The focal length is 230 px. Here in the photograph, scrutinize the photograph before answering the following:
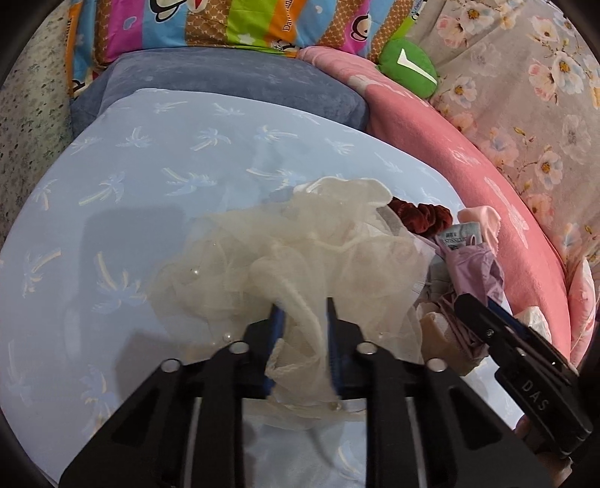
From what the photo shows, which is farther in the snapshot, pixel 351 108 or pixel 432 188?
pixel 351 108

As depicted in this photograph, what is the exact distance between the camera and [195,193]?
0.171 meters

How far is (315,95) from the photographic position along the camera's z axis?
0.500 m

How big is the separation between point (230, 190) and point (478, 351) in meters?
0.227

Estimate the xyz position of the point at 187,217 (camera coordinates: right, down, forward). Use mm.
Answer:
(-88, -21, 156)

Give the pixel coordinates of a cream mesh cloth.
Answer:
(300, 244)

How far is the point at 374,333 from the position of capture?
0.373 ft

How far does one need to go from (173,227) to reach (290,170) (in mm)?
130

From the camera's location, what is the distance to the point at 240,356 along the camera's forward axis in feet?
0.230

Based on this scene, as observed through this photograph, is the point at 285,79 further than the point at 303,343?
Yes

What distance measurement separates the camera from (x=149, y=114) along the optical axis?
0.702 ft

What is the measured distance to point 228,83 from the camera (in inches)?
13.93

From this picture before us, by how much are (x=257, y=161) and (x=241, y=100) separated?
16.5 cm

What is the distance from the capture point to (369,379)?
0.064 meters

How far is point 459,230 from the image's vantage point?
197mm

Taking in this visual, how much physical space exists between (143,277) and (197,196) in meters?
0.080

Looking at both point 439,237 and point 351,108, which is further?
point 351,108

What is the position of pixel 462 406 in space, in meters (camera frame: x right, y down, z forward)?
(0.049, 0.050, 0.045)
